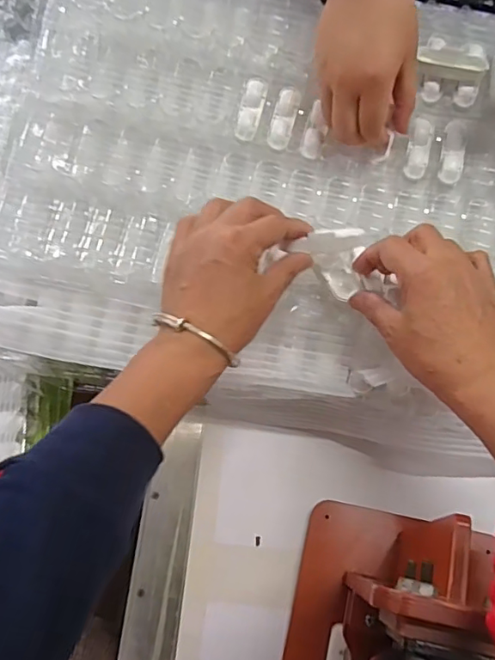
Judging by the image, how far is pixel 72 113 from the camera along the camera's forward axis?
50.2 centimetres

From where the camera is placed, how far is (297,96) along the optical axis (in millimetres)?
505

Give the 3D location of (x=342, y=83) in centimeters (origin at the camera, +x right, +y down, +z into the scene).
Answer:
(7.7, -19.5, 43.3)

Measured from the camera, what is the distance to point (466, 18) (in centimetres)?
49.2

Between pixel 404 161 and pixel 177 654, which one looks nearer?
pixel 177 654

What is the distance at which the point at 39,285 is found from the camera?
0.483 m

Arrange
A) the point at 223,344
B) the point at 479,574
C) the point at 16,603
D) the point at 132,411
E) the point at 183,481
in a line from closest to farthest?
the point at 16,603, the point at 132,411, the point at 223,344, the point at 479,574, the point at 183,481

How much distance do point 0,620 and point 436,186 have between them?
446mm

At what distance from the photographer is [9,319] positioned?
0.473 meters

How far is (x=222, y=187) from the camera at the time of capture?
495 millimetres

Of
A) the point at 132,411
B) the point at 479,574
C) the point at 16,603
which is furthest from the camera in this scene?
the point at 479,574

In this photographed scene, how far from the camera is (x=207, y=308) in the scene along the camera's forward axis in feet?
1.127

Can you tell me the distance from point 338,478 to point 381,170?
0.279 meters

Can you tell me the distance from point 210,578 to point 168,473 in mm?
95

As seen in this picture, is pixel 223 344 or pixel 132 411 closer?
pixel 132 411

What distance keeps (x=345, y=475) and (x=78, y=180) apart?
34.4 cm

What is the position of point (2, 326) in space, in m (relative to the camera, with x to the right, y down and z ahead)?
(-0.203, -0.002, 0.468)

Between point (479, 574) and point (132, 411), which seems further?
point (479, 574)

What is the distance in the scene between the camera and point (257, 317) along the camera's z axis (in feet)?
1.175

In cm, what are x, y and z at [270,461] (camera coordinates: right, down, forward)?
(2.1, 11.6, 45.8)

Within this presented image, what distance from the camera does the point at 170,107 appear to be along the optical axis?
0.497 m

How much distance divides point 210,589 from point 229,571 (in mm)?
20

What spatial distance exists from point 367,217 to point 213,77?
0.632ft
